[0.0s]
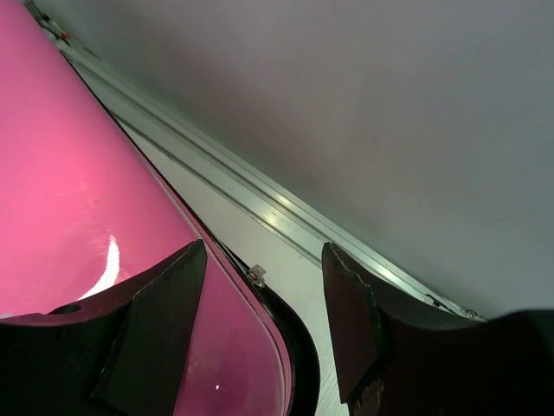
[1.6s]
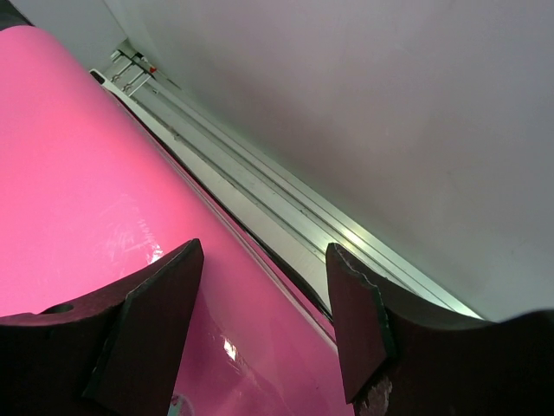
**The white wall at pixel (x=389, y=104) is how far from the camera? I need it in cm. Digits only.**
21.4

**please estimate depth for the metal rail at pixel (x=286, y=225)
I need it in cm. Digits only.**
38.1

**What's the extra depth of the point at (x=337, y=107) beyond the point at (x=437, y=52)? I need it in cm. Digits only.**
8.6

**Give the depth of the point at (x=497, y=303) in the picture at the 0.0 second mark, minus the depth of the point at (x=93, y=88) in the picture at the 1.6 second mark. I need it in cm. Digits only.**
15.9

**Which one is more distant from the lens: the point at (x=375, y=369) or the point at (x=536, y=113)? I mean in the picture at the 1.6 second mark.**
point at (x=536, y=113)

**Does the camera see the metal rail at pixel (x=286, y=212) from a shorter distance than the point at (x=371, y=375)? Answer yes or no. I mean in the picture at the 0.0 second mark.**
No.

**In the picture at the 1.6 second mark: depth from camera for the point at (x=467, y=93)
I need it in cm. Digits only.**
17.2

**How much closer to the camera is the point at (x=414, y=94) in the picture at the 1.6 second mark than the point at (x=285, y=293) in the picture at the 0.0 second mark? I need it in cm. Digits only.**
17.4

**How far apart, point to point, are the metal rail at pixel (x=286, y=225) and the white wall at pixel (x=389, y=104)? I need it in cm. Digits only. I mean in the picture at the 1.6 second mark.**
19.6

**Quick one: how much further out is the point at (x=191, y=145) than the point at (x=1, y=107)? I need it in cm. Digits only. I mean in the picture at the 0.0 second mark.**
23.0

